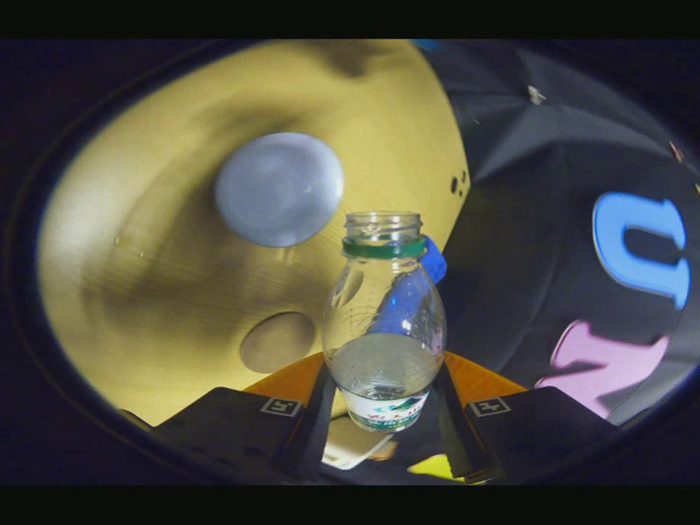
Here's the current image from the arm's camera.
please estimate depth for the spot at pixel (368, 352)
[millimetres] 89 millimeters
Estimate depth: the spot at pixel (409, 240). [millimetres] 86 millimeters
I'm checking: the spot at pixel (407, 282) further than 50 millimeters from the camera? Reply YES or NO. YES
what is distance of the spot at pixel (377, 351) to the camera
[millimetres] 88 millimeters
